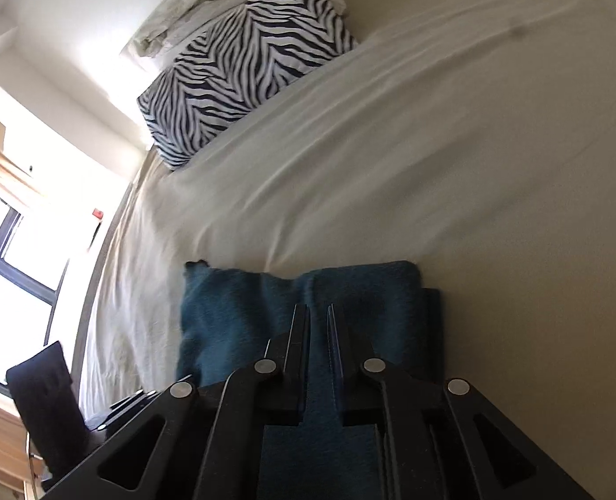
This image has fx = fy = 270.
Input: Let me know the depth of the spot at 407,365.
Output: 12.6 centimeters.
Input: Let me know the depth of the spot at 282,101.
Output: 43.9 centimeters.
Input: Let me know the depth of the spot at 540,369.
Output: 9.3 centimeters.
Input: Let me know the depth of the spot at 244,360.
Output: 18.6 centimeters.
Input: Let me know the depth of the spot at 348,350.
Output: 8.6 centimeters.
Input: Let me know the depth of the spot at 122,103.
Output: 156.5 centimeters.
